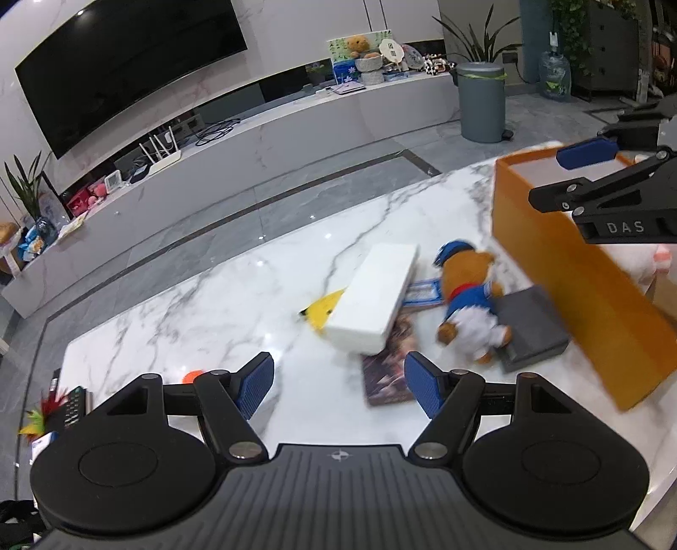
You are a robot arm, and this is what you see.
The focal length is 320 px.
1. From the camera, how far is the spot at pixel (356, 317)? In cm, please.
The depth is 27.7 centimetres.
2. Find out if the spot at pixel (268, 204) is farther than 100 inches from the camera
no
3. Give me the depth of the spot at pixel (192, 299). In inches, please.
Roughly 17.2 inches from the viewpoint.
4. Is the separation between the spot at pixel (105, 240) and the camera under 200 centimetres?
yes
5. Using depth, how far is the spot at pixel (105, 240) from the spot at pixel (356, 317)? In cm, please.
Around 173.5 centimetres, point to point.
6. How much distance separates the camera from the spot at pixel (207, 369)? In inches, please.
About 13.6 inches from the camera.
